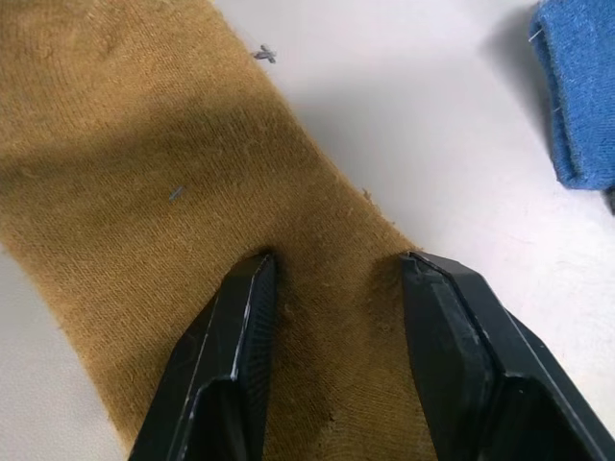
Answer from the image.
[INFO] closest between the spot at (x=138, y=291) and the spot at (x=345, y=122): The spot at (x=138, y=291)
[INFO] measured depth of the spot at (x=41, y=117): 9.2 cm
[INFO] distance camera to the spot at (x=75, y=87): 9.4 cm
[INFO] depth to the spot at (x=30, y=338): 9.1 cm
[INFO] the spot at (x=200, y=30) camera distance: 10.5 cm
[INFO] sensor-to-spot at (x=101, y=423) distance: 9.0 cm
